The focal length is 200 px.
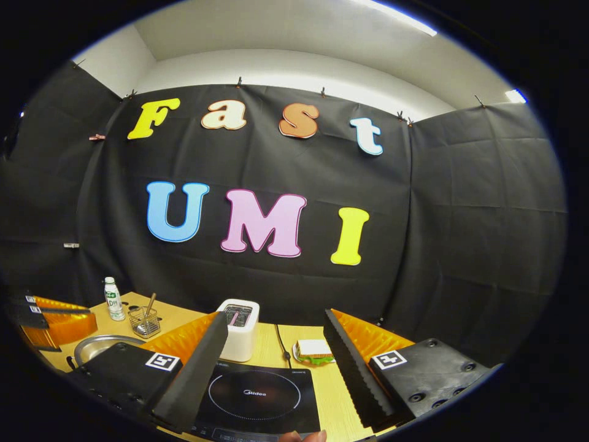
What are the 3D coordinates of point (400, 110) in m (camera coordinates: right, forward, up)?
(0.907, 1.241, 1.031)

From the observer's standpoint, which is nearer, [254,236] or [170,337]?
[170,337]

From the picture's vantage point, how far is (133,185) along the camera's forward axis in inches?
31.69

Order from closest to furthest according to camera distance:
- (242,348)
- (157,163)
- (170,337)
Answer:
1. (170,337)
2. (242,348)
3. (157,163)

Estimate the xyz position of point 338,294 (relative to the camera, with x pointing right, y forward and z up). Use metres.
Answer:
(0.237, 0.954, -0.426)

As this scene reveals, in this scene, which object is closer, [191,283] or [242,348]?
[242,348]

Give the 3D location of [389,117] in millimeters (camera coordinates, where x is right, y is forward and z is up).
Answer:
(714, 1146, 847)

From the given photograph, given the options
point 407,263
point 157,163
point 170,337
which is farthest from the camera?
point 407,263

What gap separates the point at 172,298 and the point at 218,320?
0.983 meters

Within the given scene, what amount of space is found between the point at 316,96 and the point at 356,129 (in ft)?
1.278

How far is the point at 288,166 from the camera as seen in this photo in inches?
38.53

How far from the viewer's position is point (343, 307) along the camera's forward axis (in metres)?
0.952

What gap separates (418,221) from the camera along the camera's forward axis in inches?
39.65

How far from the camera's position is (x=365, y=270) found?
982 mm

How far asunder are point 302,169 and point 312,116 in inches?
16.52

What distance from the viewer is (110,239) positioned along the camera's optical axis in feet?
2.412

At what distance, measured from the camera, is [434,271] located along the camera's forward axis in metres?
0.831

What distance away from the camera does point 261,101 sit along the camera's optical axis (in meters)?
1.014

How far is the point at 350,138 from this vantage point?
1.052m

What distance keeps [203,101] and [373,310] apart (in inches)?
69.05

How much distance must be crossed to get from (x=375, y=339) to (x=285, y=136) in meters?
1.093

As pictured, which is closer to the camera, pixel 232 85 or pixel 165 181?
pixel 165 181

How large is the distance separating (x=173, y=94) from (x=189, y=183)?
0.793 metres
